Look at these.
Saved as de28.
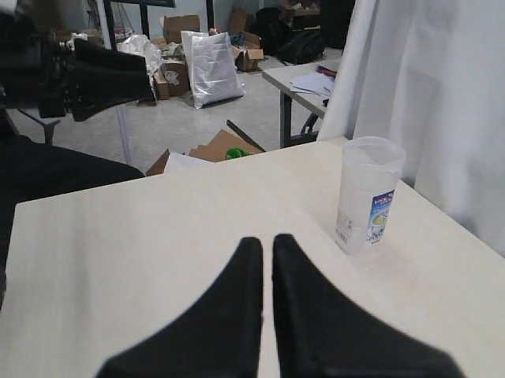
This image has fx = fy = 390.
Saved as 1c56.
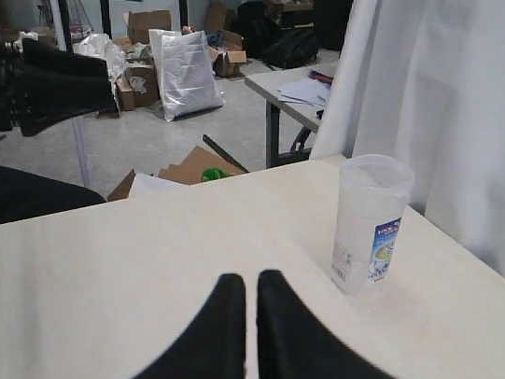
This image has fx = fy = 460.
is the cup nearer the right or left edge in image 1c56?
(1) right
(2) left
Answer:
1
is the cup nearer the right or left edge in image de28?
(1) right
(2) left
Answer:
1
